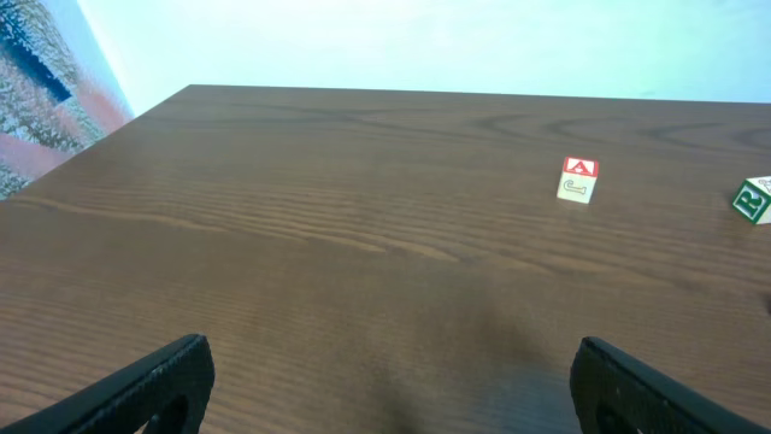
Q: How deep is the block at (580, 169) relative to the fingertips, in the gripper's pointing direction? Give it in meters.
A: ~0.274 m
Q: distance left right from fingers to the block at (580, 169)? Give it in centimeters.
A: Right 17.8 cm
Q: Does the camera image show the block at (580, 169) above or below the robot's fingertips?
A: Above
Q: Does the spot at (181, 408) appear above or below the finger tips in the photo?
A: Below
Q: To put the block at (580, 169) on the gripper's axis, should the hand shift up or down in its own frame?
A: Down
